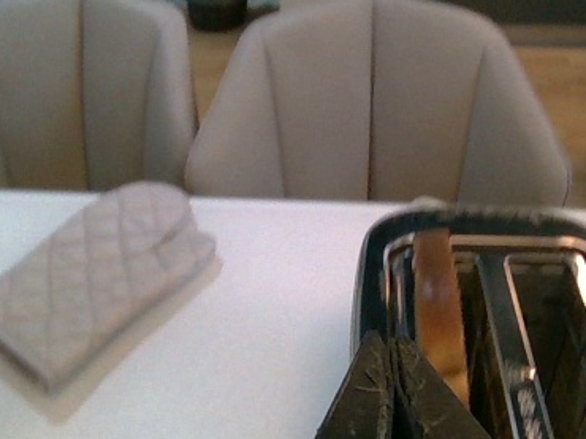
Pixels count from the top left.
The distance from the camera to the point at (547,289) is 37 cm.
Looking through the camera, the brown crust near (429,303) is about 29 cm away.
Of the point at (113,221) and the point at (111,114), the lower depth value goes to the point at (113,221).
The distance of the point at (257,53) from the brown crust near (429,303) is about 62 cm.
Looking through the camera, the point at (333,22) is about 85 cm away.
